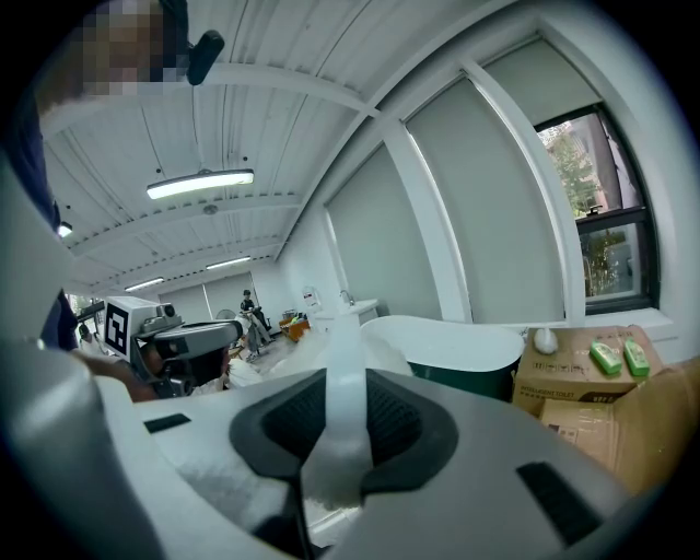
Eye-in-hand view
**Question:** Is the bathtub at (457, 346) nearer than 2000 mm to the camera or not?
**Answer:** yes

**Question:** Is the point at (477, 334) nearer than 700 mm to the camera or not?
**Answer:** no

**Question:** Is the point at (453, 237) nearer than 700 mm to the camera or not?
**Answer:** no

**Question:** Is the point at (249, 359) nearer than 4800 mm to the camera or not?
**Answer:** yes

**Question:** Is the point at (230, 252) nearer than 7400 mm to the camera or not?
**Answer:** yes

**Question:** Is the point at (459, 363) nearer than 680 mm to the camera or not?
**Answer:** no

